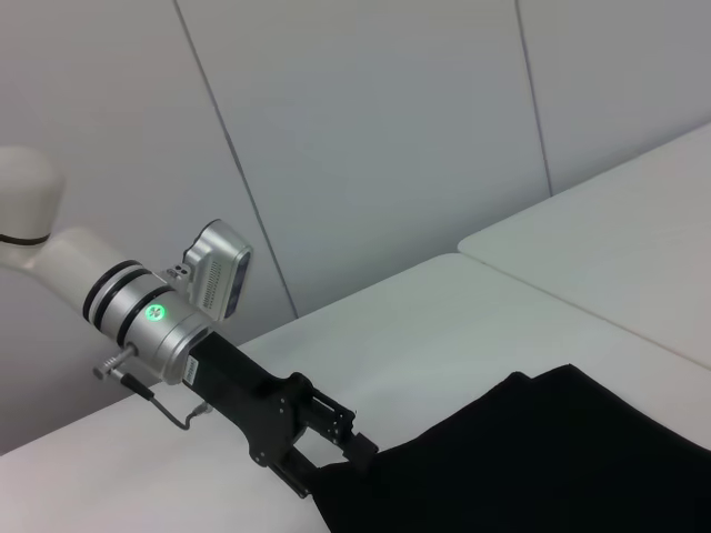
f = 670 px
From where the picture was taken, the point at column 642, row 315 is about 59 centimetres away.
From the point at column 497, row 347 to the point at column 596, row 432 it is 15 centimetres.
From the look of it, the point at column 596, row 432 is 48 centimetres from the camera.
